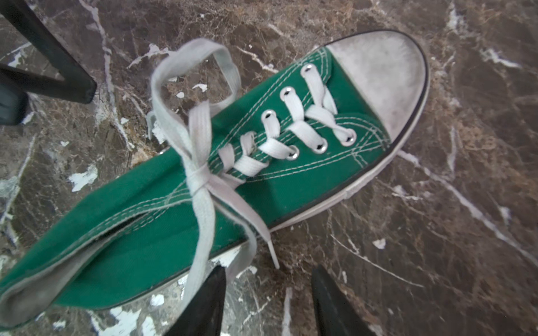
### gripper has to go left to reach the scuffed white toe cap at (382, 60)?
No.

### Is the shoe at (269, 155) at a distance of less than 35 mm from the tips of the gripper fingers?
No.

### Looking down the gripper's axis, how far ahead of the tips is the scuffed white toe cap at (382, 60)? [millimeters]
Approx. 66 mm.

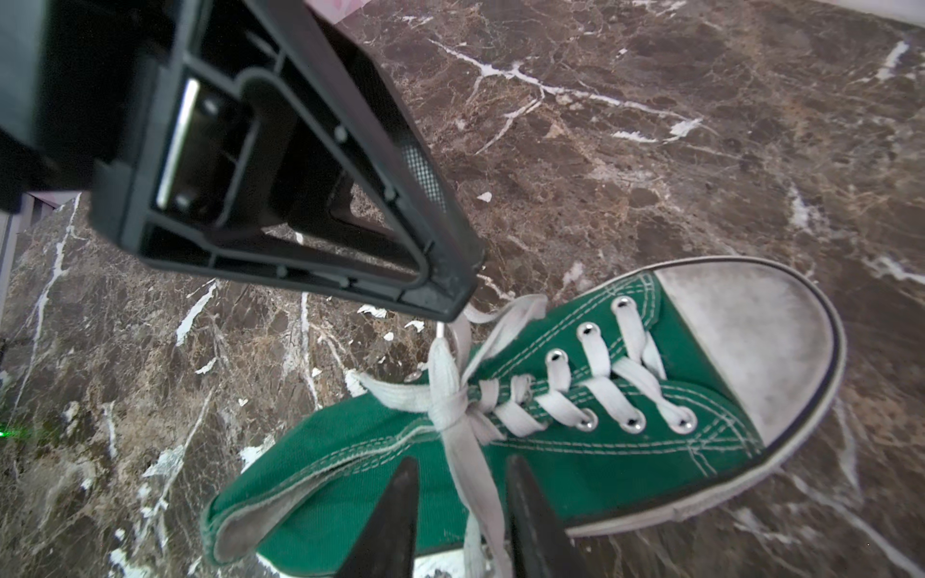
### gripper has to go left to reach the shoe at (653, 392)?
No.

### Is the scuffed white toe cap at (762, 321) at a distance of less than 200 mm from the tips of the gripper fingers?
Yes.

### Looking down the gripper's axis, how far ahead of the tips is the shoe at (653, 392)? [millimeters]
Approx. 30 mm.

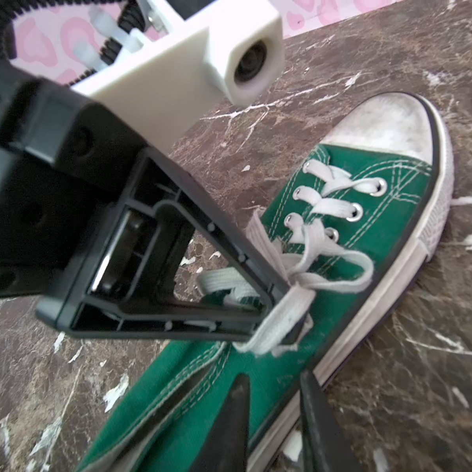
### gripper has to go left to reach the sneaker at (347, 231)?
No.

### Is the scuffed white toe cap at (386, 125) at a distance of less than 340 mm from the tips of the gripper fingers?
Yes.

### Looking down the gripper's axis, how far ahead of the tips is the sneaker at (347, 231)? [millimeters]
Approx. 62 mm.

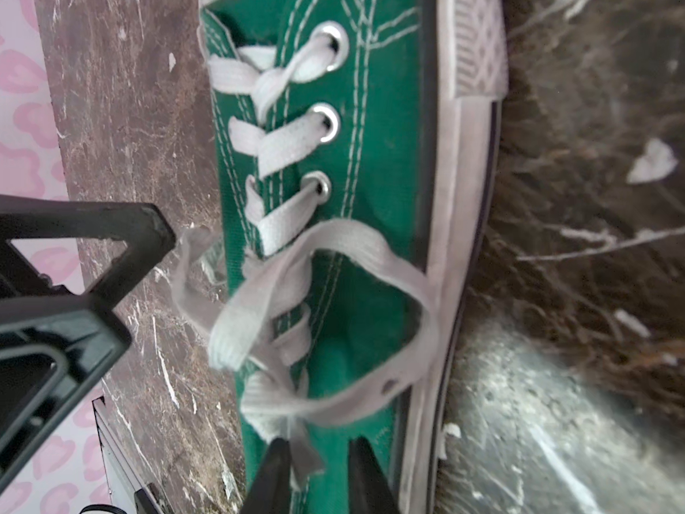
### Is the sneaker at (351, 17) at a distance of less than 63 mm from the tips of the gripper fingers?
No.

